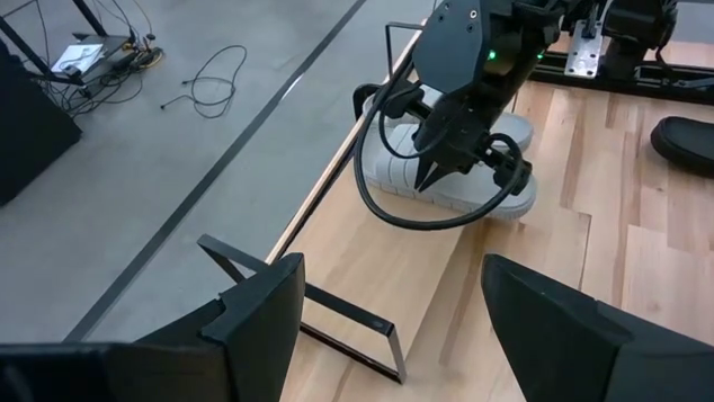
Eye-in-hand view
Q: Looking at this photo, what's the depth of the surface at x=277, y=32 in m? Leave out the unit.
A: 2.87
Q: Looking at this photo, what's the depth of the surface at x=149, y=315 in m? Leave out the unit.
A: 1.56
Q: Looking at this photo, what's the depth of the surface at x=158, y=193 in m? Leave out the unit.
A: 2.00
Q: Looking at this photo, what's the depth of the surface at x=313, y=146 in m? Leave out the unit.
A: 2.03
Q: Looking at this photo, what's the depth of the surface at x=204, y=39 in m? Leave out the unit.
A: 2.96
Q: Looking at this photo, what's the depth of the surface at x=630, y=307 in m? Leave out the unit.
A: 0.43
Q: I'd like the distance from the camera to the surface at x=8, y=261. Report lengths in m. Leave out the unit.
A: 1.86
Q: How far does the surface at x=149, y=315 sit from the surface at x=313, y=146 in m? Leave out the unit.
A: 1.13
